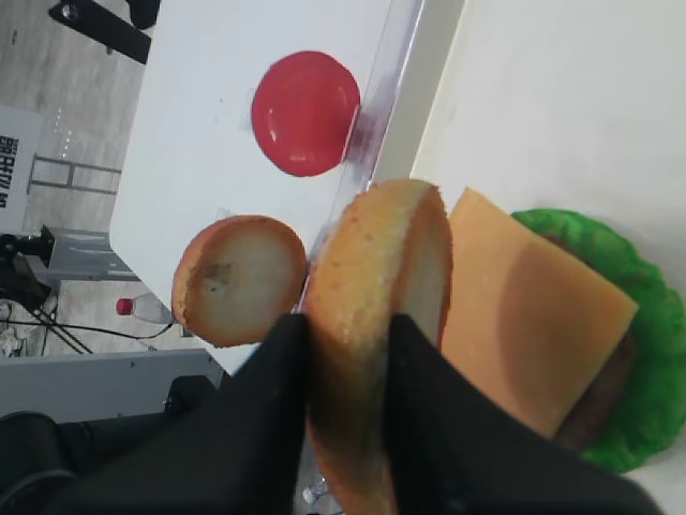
**From where this photo was taken, how far away is the spot at <110, 433>? Use a full sentence.**
The depth of the spot at <110, 433> is 42.5cm.

**Please report the distance between the lens and the spot at <197, 367>. Use a full sentence.**
The spot at <197, 367> has a depth from the camera of 100.7cm.

**Quick one: the spot at <76, 142> nearer the lens than the spot at <36, 168>?**
No

**Please report the distance between the lens and the spot at <362, 266>. Use a full sentence.**
Looking through the camera, the spot at <362, 266> is about 10.9cm away.

**Report the depth value at the spot at <396, 42>. Use a full sentence.**
The depth of the spot at <396, 42> is 34.1cm.

**how far away is the spot at <100, 323> from the camera in this shot
Use a full sentence.**
Measured from the camera, the spot at <100, 323> is 283.9cm away.

**How far from the spot at <110, 433> is the spot at <396, 42>? Use a full sentence.**
The distance separating the spot at <396, 42> and the spot at <110, 433> is roughly 37.0cm.

